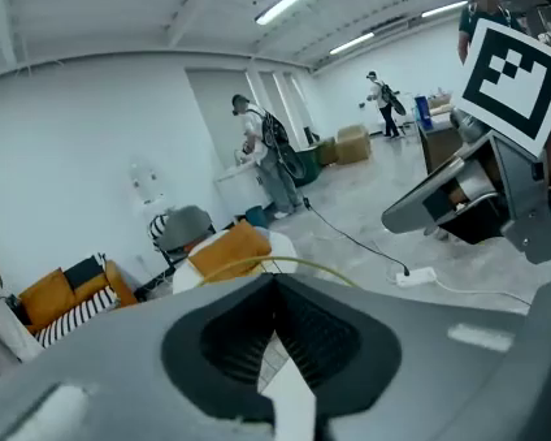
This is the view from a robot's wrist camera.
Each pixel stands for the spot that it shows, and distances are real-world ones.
| direct distance point (403,35)–point (381,151) | 11 feet. |
| nearer to lens (point (372,120) / point (191,241)) | Point (191,241). |
| closer one (point (413,177), point (403,35)) | Point (413,177). |
| farther object (point (102,194) | point (381,151)) | Point (381,151). |
| viewer distance to point (105,212) | 6 feet. |
| 3D dist point (372,120) to point (105,212) | 21 feet. |
